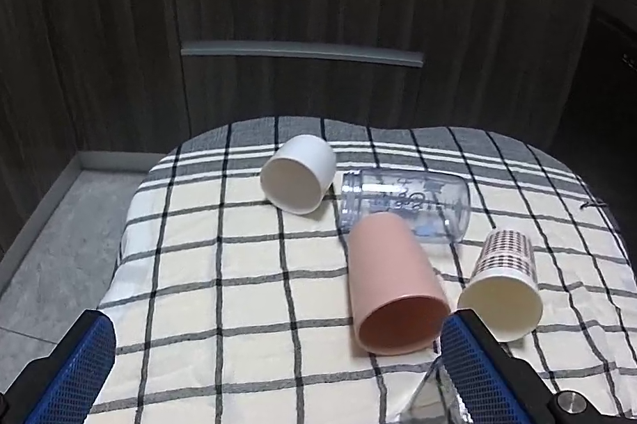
Taking horizontal pixel position as a number rising toward the right, does the pink cup @ <415, 315> score higher than the white cup @ <296, 178>?
A. yes
B. no
A

Packing a shelf left to right in the order shown in the photo, does the pink cup @ <415, 315> go in before or after the white cup @ <296, 178>?
A. before
B. after
B

Taking image rows numbered from the bottom, is the row of the pink cup @ <415, 315> minus the row of the white cup @ <296, 178> positive or negative?
A. negative
B. positive
A

